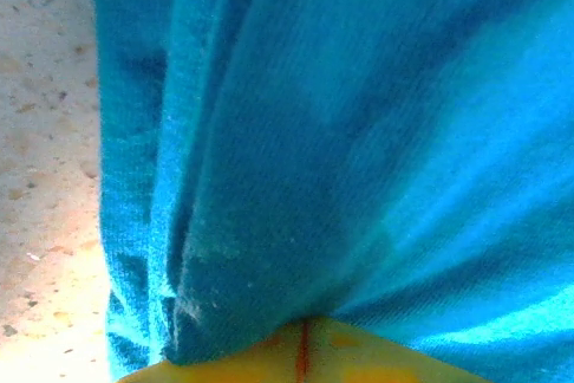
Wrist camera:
Operator: Which way, and how far, should the hand shift sideways to be centered on the blue cloth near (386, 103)?
Robot: Right: 1.4 cm.
